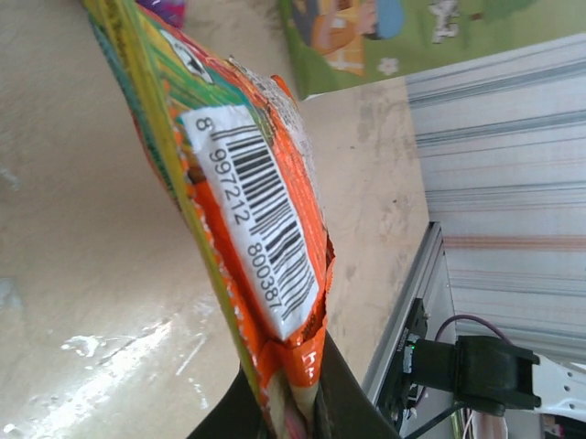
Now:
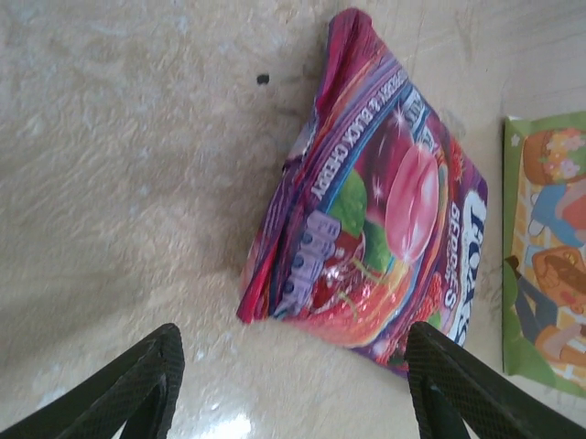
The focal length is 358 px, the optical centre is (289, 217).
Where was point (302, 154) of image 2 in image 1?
out of view
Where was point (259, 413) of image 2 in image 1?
out of view
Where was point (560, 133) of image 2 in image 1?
out of view
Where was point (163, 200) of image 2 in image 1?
out of view
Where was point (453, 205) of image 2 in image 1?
out of view
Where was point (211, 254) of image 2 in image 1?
out of view
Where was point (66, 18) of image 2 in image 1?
out of view
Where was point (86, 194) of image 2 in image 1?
out of view
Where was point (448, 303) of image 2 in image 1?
out of view
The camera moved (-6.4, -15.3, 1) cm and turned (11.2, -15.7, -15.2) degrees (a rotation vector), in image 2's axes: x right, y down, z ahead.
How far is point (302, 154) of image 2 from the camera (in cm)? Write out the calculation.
In image 1: out of view, so can't triangulate
Estimated depth ≈ 12.0 cm
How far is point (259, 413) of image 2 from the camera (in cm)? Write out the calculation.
In image 1: out of view, so can't triangulate
Estimated depth ≈ 13.8 cm
